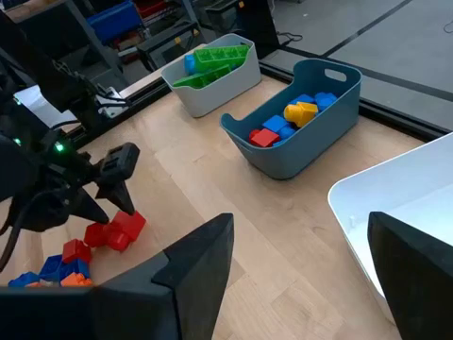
where's the small red single-stud cube at pixel (75, 250) from the tool tip, lateral vertical and depth
Round it. Use a full sentence. Using the gripper's own axes, the move from the fingertips to the small red single-stud cube at pixel (75, 250) is 11 inches to the left, 8 inches down and 10 inches forward.
In order to align with the blue brick at pixel (308, 99), should the arm translate left or right? Use a full sentence. In this image, the blue brick at pixel (308, 99) sits on the gripper's right.
How far forward until the jaws are level with the blue block at pixel (276, 122)? Round it. Use a full sentence. Counting only the direction the gripper points, the blue block at pixel (276, 122) is ahead of the jaw tips by 16 inches.
would 40 inches of forward travel leave the gripper short of the blue brick at pixel (308, 99) no
